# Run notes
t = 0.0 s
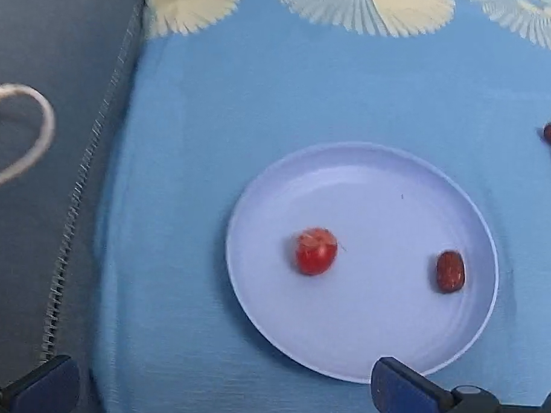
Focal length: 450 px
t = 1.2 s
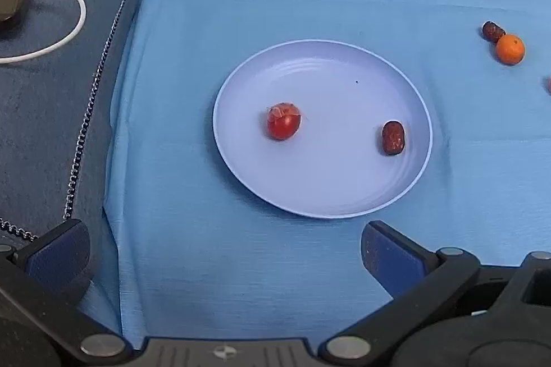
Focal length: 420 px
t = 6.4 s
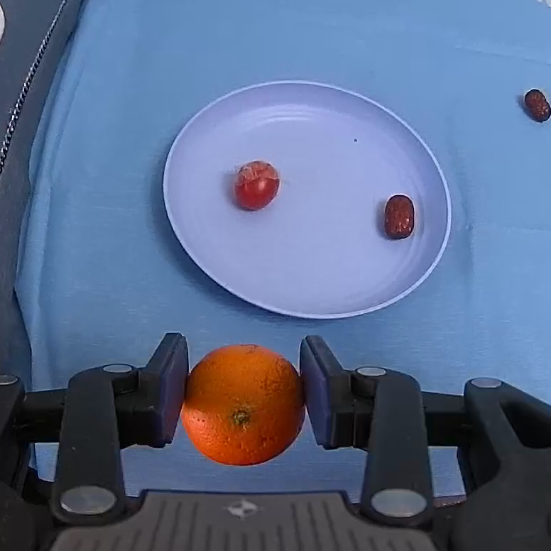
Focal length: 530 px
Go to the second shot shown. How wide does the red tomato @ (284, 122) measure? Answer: 3.3 centimetres.
